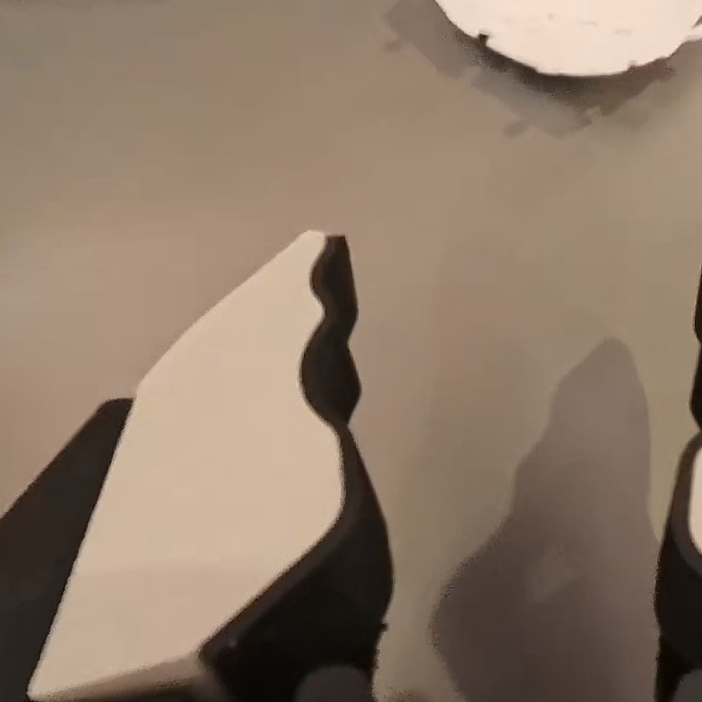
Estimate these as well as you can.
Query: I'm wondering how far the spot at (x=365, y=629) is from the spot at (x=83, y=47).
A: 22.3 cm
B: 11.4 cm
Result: A: 22.3 cm
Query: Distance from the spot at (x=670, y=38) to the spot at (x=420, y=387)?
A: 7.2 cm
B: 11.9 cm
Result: B: 11.9 cm
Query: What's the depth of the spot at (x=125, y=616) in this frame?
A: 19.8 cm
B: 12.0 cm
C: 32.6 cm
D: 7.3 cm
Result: D: 7.3 cm
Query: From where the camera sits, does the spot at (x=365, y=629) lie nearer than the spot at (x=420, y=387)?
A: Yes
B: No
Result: A: Yes
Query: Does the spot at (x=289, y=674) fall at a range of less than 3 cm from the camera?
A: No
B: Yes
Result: A: No
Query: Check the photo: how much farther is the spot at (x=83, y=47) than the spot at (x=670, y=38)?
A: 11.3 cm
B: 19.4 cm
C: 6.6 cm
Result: C: 6.6 cm
